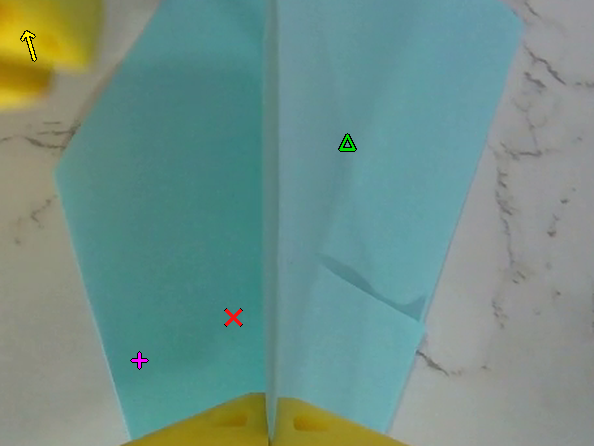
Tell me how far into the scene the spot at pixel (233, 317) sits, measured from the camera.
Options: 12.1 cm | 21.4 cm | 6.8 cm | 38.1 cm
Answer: 12.1 cm
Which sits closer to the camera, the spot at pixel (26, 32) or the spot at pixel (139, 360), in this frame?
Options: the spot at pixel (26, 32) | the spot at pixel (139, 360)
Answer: the spot at pixel (26, 32)
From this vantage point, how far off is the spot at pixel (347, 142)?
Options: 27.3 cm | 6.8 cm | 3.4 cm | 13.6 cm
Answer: 13.6 cm
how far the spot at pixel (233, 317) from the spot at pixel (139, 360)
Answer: 2.3 cm
